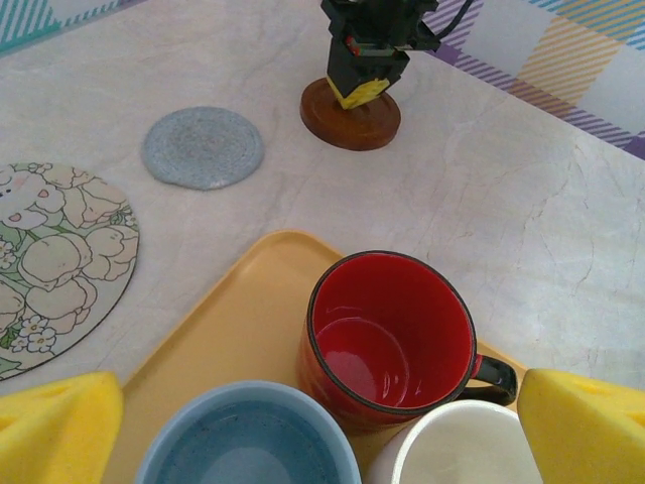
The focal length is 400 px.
Query: From the camera's view, does the red cup near (388,353) sit left or right of the gripper?
Result: right
Query: From where the camera sits, is the woven coaster near (203,148) closer or farther than the white cup near (469,441)?
Result: farther
Query: To reach the woven coaster near (203,148), which way would the red cup near (388,353) need to slide across the image, right or left?
Result: left
